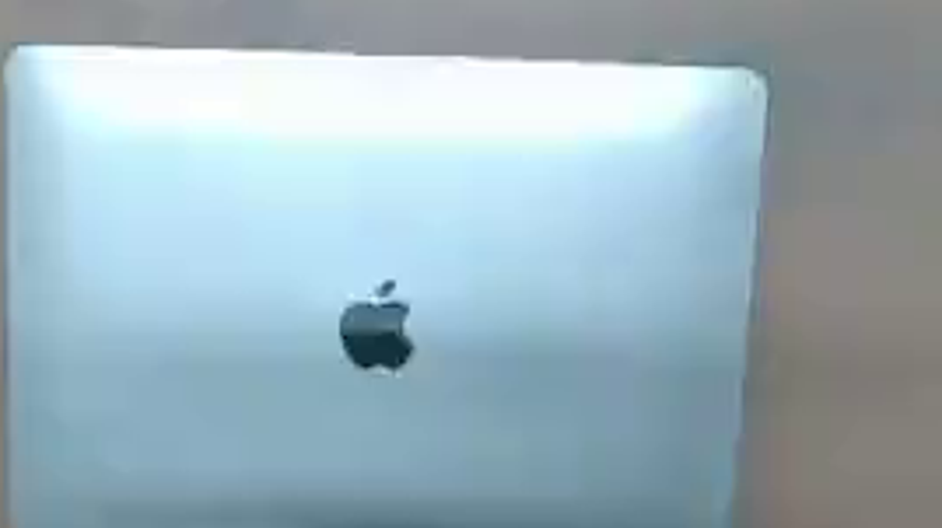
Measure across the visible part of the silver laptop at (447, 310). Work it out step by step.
Actual size ≈ 30.3 cm
Opposite edges: (7, 296), (746, 321)
Size in the image = √((746 - 7)² + (321 - 296)²) = 739 px
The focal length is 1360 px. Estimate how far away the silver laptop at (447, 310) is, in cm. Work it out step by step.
Depth = focal length × actual size / size in the image = 1360 × 30.3 / 739 = 55.8 cm
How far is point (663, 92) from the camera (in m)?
0.536
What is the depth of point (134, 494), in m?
0.570
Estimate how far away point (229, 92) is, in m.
0.542
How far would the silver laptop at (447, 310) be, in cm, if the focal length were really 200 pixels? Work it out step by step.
Depth = focal length × actual size / size in the image = 200 × 30.3 / 739 = 8.2 cm
